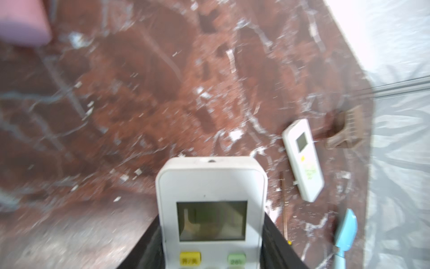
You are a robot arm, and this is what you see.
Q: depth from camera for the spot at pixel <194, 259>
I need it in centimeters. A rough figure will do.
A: 8 centimeters.
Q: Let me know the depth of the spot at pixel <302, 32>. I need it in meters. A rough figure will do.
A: 0.29 meters.
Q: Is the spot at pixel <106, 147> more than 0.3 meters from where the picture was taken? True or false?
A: False.
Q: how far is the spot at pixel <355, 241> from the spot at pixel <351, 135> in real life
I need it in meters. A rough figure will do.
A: 0.27 meters.
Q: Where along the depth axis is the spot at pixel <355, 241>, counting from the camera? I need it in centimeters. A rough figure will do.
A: 41 centimeters.
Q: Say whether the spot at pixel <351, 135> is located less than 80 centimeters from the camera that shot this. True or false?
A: True.
